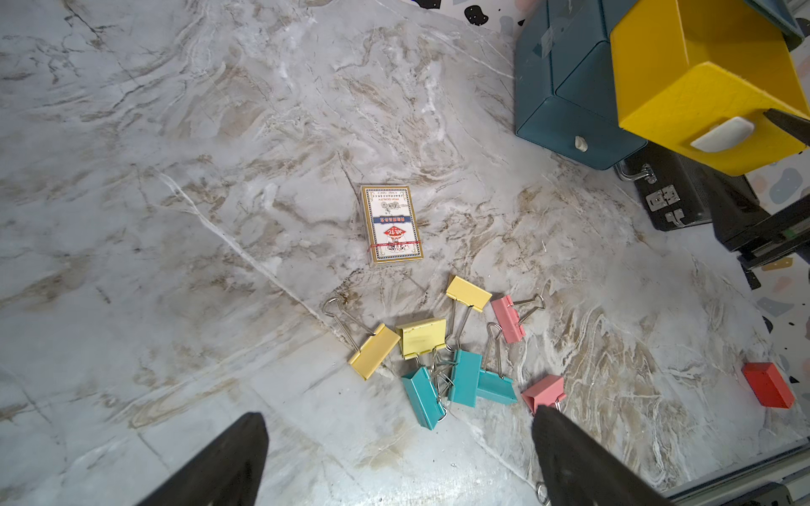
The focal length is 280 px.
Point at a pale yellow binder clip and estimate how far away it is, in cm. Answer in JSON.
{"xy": [369, 355], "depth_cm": 28.0}
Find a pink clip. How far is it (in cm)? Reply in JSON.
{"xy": [544, 392], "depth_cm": 32.3}
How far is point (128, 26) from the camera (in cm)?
30.9
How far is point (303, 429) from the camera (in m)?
0.255
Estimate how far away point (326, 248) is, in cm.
30.6
